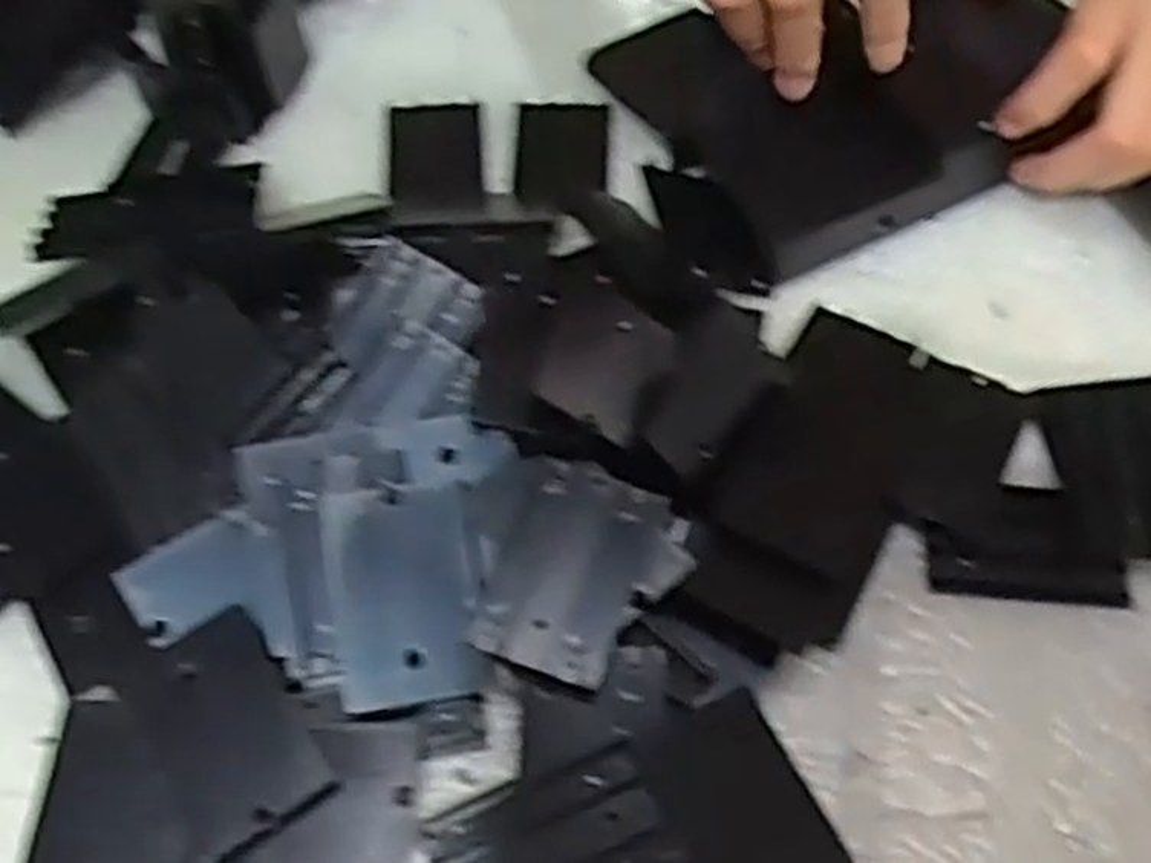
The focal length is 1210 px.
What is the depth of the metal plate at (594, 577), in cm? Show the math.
Endpoints: (629, 485), (540, 674)
Real size ≈ 5.4 cm
Size in the image = √((629 - 540)² + (674 - 485)²) = 209 px
Distance = focal length × real size / size in the image = 1210 × 5.4 / 209 = 31.3 cm
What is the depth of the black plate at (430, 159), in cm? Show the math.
Endpoints: (436, 105), (436, 202)
Real size ≈ 3.4 cm
Size in the image = 202 - 105 = 97 px
Distance = focal length × real size / size in the image = 1210 × 3.4 / 97 = 42.4 cm
